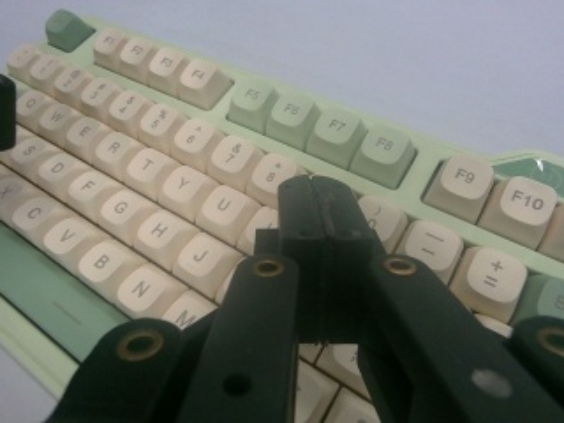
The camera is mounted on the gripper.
Measure how far the spot at column 117, row 134 and the spot at column 367, row 365 are from each other. (in centimeters)
13 cm
Depth of the spot at column 314, row 337 from the viewer in centimeters?
8 cm
The spot at column 110, row 185 is less than 30 cm from camera, true?
Yep
